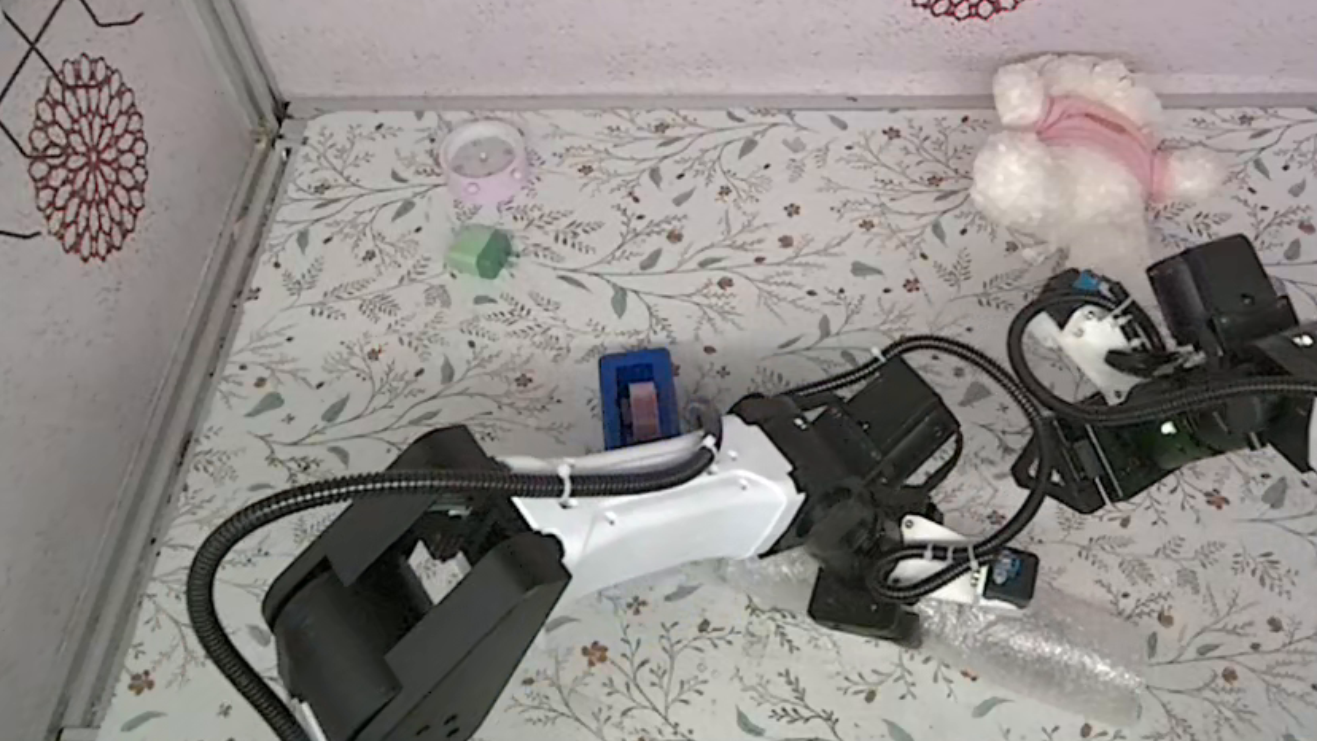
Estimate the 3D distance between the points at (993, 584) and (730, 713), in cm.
23.7
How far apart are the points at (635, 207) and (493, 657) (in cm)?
70.7
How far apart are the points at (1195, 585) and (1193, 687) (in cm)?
7.9
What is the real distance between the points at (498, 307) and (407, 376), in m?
0.101
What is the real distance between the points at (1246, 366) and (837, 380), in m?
0.239
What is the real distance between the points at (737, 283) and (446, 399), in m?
0.277
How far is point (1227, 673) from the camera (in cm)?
87.2
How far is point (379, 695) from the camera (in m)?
0.469
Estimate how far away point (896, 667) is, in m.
0.872
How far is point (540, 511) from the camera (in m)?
0.509
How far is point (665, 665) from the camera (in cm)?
87.3
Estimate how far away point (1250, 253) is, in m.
0.686
